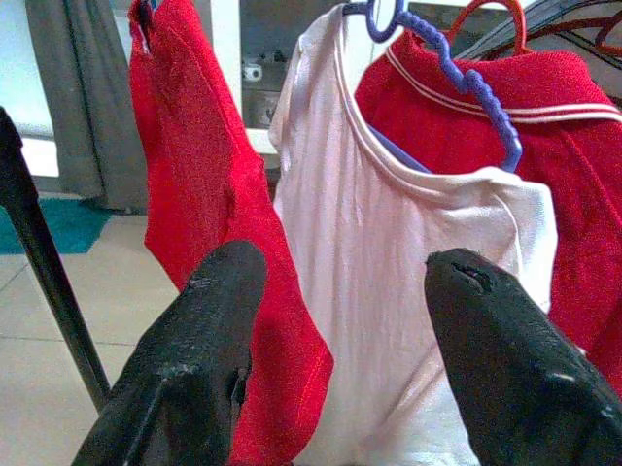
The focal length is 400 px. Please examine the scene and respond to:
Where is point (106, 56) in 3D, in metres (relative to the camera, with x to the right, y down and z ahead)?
(-0.586, -0.507, 1.081)

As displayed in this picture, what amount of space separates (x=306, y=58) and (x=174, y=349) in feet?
1.171

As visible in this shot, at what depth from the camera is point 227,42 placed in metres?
0.875

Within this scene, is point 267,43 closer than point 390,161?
No

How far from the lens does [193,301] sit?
71mm

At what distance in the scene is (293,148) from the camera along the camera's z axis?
0.431 m

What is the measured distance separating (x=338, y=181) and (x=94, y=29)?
1040mm

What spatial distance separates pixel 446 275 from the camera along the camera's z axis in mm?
89

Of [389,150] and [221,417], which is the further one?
[389,150]

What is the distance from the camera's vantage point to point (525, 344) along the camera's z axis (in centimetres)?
6.3

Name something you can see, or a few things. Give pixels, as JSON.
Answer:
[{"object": "purple hanger", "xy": [466, 83]}, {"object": "white shirt", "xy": [408, 290]}]

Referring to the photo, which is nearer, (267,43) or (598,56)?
(598,56)

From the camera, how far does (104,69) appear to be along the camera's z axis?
1095 mm

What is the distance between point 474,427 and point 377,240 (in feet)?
0.785

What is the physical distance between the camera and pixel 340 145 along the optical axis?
349 millimetres

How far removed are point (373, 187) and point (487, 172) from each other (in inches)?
4.65

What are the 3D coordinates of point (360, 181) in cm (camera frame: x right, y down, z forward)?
(3.7, -4.6, 32.4)

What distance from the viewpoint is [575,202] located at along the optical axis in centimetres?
21.0
